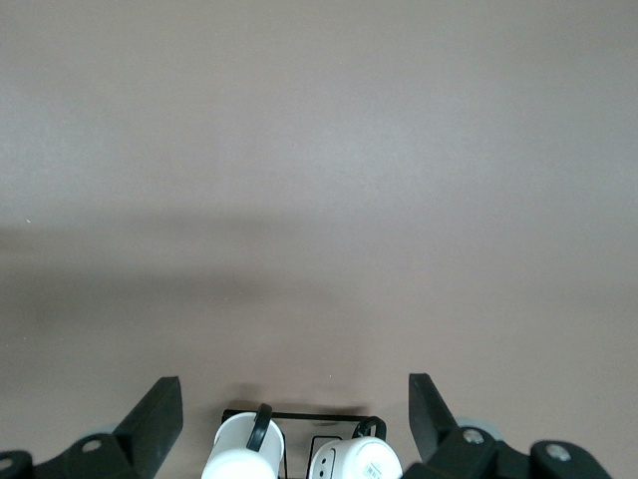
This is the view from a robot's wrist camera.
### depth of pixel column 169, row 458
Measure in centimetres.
around 59.5 centimetres

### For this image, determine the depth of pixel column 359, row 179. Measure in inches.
around 21.1 inches

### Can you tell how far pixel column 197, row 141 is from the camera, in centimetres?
around 52.0 centimetres

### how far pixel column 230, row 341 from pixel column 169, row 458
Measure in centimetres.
around 21.8 centimetres

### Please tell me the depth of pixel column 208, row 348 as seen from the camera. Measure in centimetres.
around 56.9 centimetres

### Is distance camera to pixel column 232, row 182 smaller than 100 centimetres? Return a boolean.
true

